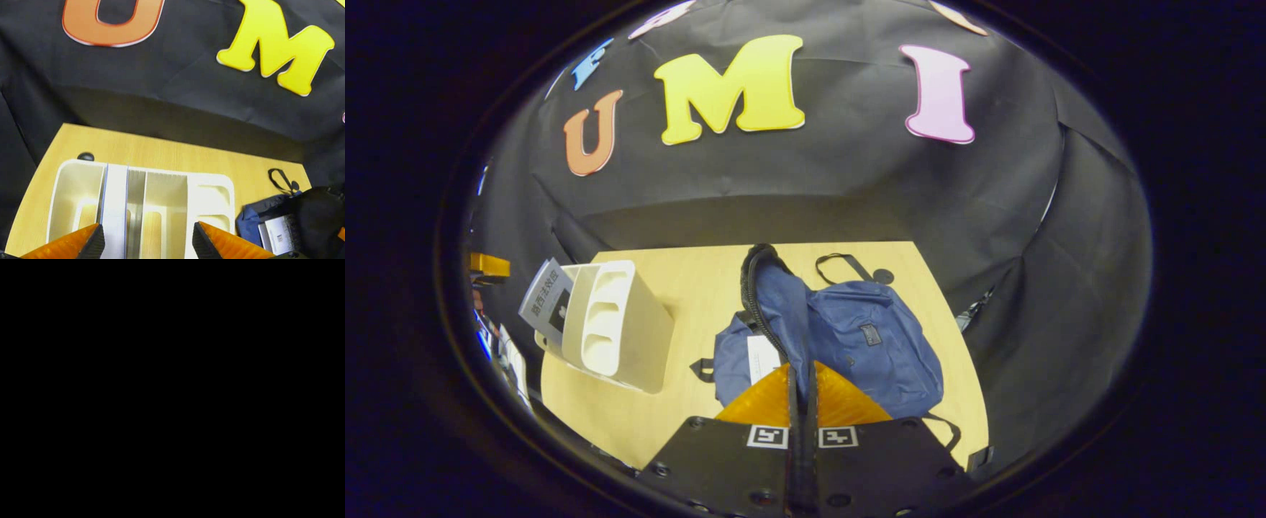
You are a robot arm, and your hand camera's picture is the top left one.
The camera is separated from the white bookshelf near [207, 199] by 31 cm.
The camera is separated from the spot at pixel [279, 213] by 46 cm.
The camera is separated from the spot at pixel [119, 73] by 46 cm.
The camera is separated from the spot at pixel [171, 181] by 34 cm.
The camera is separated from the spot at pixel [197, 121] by 59 cm.
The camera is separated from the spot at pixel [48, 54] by 38 cm.
